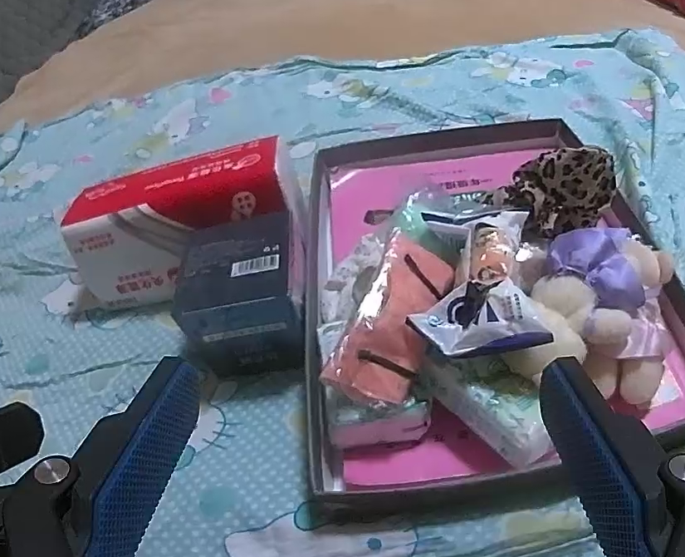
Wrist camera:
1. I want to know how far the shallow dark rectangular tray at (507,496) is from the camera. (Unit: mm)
Close to 227 millimeters.
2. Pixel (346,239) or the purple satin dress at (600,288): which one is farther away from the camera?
Pixel (346,239), I'd say.
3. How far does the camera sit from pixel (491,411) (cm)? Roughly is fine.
Pixel (491,411) sits about 23 centimeters away.
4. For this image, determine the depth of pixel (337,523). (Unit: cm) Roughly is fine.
The depth is 24 centimeters.
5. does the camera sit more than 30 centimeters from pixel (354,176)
yes
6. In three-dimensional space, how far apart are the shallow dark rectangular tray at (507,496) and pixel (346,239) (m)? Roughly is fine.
~0.23 meters
